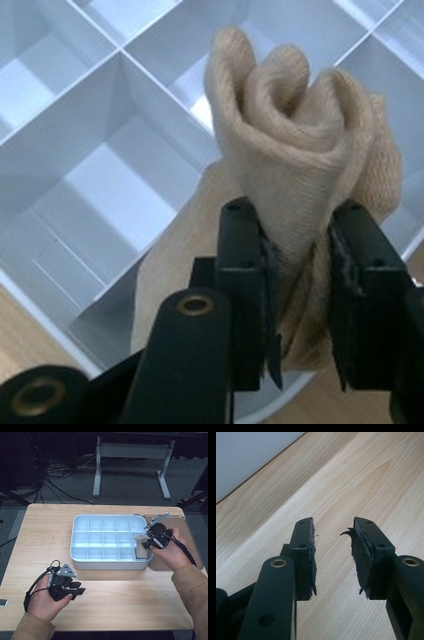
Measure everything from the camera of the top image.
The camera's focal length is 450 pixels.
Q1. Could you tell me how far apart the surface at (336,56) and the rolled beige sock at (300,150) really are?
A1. Estimated: 14.1 cm.

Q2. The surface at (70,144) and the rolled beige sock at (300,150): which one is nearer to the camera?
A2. The rolled beige sock at (300,150) is in front.

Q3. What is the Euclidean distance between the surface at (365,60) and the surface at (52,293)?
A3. Somewhere around 15.5 cm.

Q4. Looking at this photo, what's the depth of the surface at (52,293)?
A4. Its depth is about 15.5 cm.

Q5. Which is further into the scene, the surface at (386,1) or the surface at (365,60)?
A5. The surface at (386,1), it's more distant.

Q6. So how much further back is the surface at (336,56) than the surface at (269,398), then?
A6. My estimate is 7.8 cm.

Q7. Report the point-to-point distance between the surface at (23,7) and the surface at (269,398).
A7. Around 19.2 cm, point to point.

